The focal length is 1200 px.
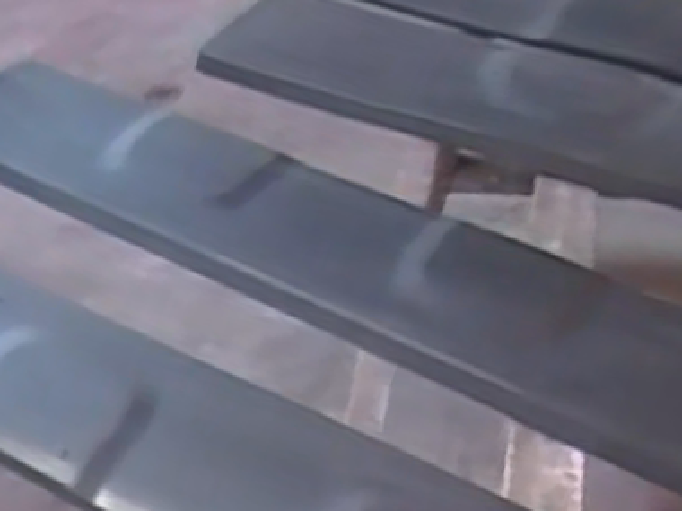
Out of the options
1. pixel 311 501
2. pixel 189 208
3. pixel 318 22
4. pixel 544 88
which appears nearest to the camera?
pixel 311 501

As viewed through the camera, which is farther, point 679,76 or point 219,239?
point 679,76

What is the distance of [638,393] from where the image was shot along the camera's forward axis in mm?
744

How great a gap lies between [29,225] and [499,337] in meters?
0.863

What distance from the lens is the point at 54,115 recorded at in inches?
39.87

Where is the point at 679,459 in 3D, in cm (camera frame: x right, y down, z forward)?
(20.7, 12.5, 72.4)

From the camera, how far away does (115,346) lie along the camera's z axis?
0.799 metres

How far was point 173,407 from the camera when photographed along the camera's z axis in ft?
2.523

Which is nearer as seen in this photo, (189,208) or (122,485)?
(122,485)

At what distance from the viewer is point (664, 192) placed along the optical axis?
90.2cm

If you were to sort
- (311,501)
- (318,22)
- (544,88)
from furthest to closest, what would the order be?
(318,22)
(544,88)
(311,501)

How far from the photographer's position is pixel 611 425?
0.747 m

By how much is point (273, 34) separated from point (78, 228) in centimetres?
50.9

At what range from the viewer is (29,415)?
0.787 m

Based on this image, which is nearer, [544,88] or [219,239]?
[219,239]

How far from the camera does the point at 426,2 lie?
43.34 inches

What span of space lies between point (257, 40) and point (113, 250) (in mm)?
479

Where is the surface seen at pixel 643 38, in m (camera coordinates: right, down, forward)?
(0.255, -0.182, 1.012)

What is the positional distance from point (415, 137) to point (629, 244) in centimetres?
41.4

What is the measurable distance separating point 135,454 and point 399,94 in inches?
16.26

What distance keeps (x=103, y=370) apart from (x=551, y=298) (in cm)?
30.0

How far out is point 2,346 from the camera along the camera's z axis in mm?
823

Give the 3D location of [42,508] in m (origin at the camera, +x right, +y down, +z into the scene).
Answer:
(-0.287, 0.244, 1.155)
